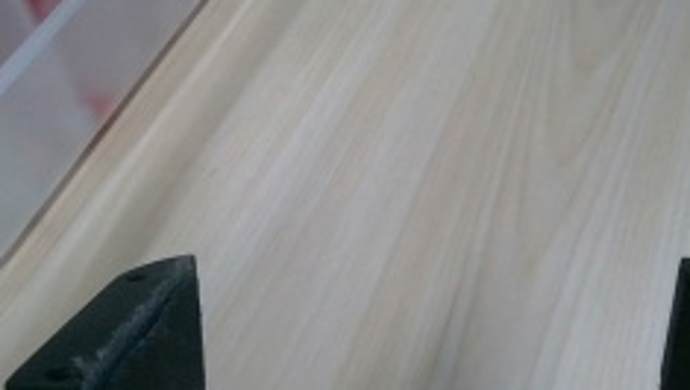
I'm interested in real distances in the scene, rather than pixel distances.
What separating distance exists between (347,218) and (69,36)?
0.08m

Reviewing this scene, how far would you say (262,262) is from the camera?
0.17 meters

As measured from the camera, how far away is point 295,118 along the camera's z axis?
201 mm

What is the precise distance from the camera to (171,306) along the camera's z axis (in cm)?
8.4

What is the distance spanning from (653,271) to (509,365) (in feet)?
0.18

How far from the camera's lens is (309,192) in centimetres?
18.6

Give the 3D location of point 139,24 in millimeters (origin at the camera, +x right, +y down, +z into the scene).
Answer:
(-57, -47, 185)

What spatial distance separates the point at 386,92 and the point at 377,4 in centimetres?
4.1

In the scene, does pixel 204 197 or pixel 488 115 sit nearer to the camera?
pixel 204 197

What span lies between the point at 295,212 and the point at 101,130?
64 mm

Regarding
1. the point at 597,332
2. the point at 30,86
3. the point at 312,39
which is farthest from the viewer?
the point at 312,39

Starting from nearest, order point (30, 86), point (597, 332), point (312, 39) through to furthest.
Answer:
point (30, 86) < point (597, 332) < point (312, 39)

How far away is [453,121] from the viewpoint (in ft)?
0.67

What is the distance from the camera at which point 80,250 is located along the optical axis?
0.17 meters

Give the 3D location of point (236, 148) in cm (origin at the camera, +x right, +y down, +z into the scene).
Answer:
(-3.2, -1.4, 19.4)

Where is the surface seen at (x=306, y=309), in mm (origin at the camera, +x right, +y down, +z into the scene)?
(-10, 30, 165)

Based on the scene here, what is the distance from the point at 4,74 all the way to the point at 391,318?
0.10 m

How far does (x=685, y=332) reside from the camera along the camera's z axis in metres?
0.08

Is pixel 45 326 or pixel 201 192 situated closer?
pixel 45 326

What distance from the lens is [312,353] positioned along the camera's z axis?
0.520ft

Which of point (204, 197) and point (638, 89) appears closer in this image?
point (204, 197)

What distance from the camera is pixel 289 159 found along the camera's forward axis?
0.19m

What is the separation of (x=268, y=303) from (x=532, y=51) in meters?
0.13
